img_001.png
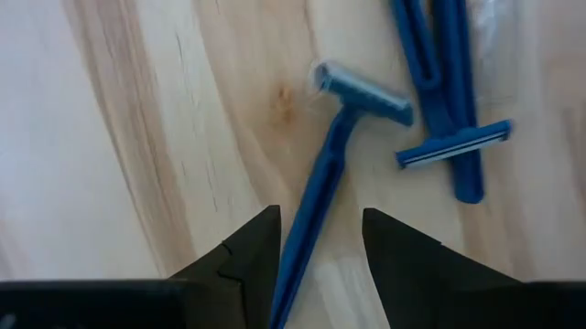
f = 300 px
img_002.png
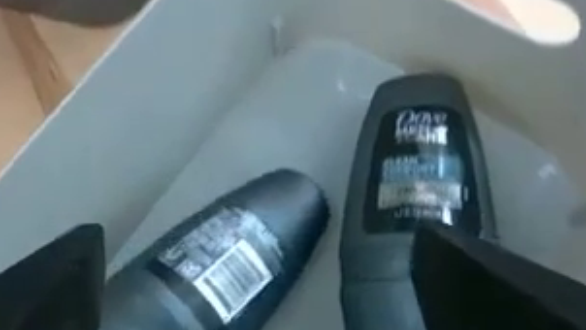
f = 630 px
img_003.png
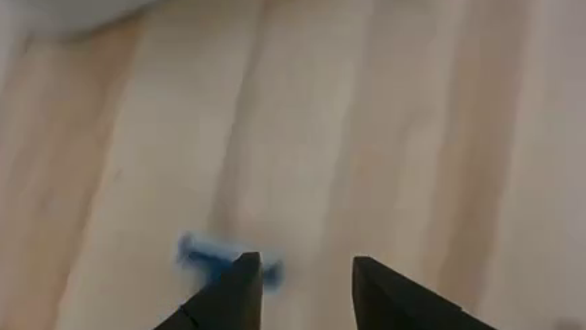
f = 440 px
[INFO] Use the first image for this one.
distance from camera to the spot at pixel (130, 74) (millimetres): 109
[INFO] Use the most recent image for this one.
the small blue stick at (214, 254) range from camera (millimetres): 164
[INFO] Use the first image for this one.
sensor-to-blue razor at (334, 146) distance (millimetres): 118
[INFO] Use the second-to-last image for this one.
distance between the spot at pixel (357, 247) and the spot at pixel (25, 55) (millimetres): 173
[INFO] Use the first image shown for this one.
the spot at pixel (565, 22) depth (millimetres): 123
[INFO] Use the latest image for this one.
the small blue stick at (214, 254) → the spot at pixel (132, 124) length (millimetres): 59
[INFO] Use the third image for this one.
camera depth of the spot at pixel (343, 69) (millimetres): 190
